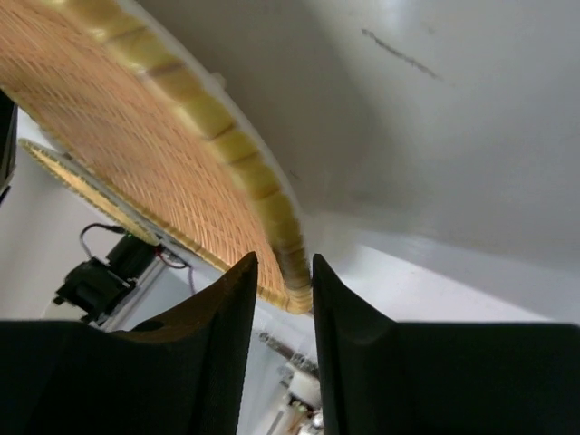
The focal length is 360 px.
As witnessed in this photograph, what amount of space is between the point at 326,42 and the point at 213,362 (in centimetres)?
7.2

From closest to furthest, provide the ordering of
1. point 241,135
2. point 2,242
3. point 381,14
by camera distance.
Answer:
point 381,14 < point 241,135 < point 2,242

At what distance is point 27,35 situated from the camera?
13.9 centimetres

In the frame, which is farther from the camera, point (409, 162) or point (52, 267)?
point (52, 267)

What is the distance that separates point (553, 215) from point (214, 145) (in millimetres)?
81

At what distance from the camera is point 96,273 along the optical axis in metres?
0.52

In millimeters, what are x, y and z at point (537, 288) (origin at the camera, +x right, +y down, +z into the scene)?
(72, 22, 105)

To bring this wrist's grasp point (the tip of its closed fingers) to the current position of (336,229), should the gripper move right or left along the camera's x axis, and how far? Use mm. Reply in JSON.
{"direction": "right", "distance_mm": 22}

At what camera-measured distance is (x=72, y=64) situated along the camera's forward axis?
0.14m

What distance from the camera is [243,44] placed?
0.300ft

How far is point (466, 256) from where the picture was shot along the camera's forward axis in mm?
112

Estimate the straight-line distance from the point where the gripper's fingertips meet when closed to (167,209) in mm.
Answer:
129

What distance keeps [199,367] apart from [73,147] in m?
0.23

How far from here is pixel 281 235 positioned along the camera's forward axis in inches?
4.40

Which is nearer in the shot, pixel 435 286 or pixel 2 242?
pixel 435 286

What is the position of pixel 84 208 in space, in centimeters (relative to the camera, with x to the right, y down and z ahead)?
(-46.7, -1.3, 77.1)

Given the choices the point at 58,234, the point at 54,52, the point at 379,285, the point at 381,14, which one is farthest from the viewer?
the point at 58,234

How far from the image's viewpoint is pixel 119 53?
0.243 feet

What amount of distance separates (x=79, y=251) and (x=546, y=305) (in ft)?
2.89

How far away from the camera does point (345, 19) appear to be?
0.07 meters

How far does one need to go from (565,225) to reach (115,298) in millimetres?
554

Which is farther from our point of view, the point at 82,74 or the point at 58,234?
the point at 58,234

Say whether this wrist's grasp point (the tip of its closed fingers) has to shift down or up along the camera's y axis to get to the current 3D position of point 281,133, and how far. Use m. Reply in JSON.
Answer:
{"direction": "up", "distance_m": 0.046}

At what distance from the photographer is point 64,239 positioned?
0.76 metres

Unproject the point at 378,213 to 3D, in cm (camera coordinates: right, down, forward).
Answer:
(2.8, -0.1, 12.3)

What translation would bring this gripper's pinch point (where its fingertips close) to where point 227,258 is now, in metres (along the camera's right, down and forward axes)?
(-0.040, 0.009, 0.083)
